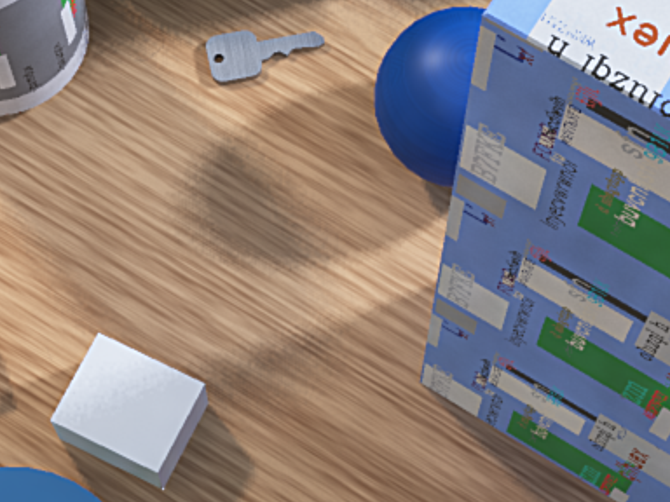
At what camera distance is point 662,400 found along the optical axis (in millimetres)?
597

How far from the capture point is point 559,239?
1.759 feet

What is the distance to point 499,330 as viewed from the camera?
0.628m

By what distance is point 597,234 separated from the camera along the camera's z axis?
0.518m

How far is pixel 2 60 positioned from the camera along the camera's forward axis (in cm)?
71.5
